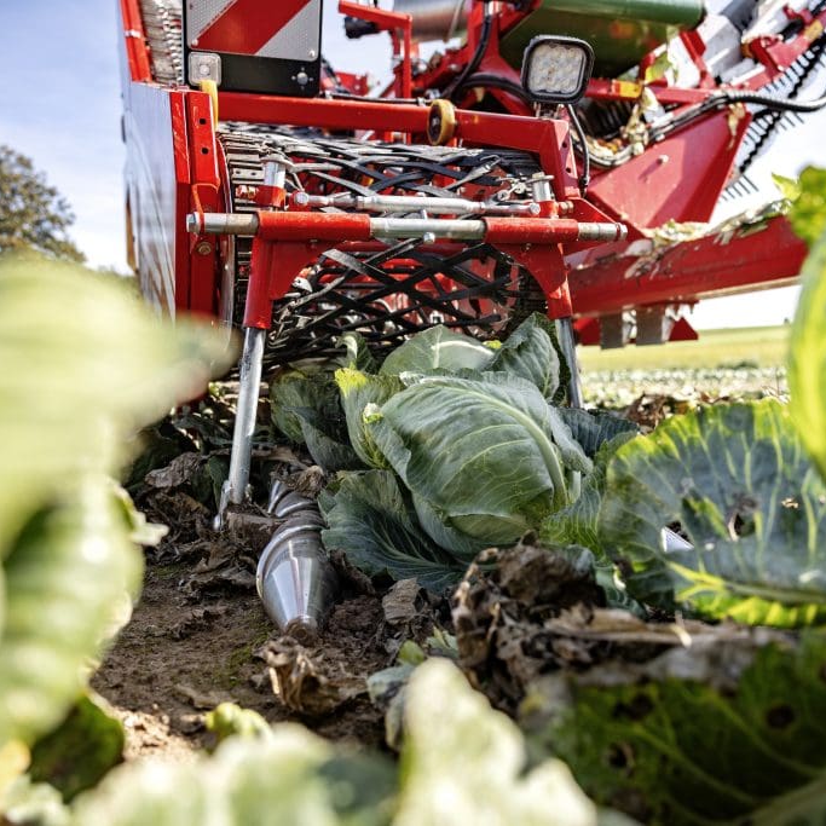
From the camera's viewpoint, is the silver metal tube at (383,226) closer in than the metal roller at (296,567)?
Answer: No.
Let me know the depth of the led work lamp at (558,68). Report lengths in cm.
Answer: 199.3 centimeters.
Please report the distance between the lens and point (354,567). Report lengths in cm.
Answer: 123.3 centimeters.
